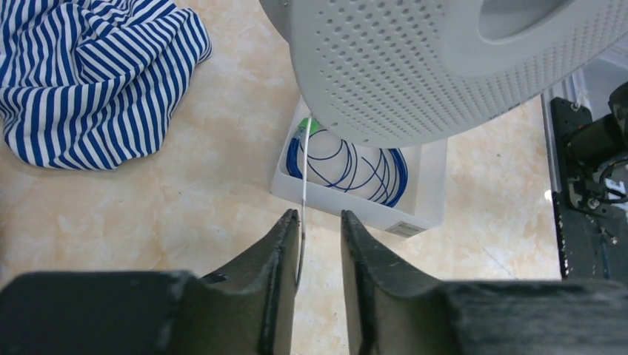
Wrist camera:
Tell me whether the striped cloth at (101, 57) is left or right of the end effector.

The striped cloth at (101, 57)? left.

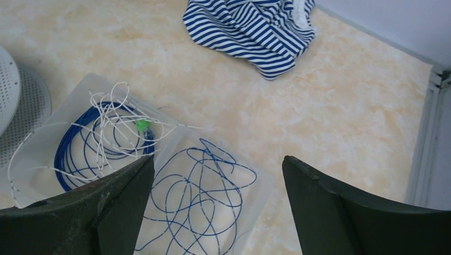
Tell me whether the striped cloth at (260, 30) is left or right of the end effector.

The striped cloth at (260, 30)? right.

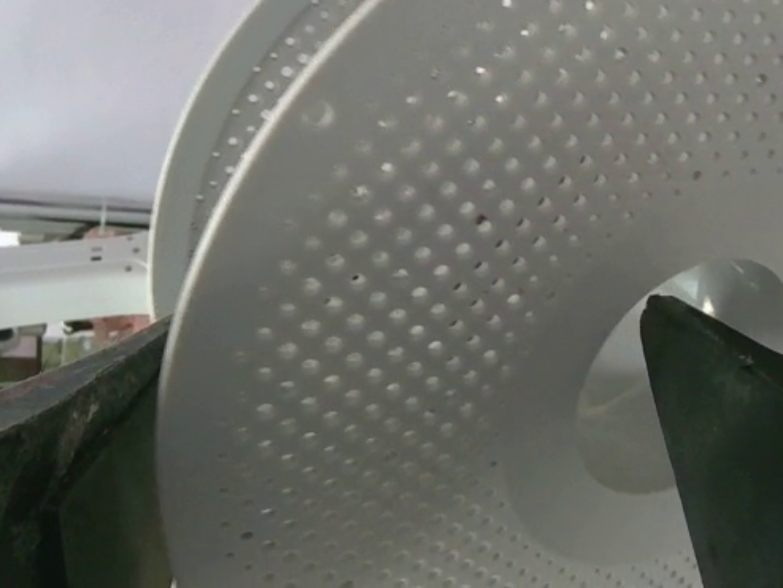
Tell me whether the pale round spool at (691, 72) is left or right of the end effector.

The pale round spool at (691, 72)? right.

